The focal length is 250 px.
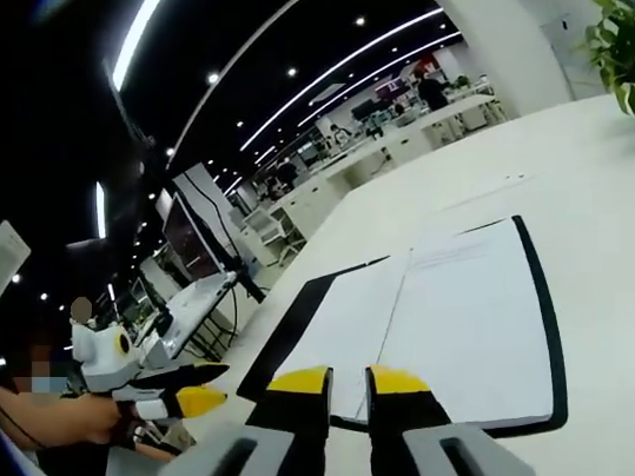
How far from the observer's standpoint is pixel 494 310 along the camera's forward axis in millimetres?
202

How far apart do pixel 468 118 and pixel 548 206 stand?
15.606 feet

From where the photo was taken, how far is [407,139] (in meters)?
2.119

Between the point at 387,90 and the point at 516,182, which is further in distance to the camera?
the point at 387,90

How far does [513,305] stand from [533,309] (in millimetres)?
24

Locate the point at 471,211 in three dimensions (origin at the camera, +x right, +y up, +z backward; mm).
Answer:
(285, 56, -399)

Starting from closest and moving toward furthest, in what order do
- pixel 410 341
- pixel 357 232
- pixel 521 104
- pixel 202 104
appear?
pixel 410 341 < pixel 357 232 < pixel 521 104 < pixel 202 104

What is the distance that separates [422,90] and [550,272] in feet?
14.851

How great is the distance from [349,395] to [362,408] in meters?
0.029

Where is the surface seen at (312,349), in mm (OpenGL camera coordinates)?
(-10, -172, -360)

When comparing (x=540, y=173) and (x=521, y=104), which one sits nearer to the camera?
(x=540, y=173)

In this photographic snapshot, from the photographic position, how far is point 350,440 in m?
0.190

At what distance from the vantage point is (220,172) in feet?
18.192

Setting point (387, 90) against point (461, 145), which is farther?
point (387, 90)

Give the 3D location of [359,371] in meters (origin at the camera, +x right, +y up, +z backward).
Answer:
(0.047, -0.156, -0.258)

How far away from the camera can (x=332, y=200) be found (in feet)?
8.932

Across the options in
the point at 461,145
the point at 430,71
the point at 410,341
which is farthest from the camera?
the point at 430,71

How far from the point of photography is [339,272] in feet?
1.757

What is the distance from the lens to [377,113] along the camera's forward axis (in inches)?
204.08

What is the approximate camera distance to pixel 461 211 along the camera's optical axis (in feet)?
1.395

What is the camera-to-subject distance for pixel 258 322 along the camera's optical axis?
593mm

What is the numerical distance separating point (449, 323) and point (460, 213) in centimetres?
26.8

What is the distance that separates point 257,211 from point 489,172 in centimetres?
316.1
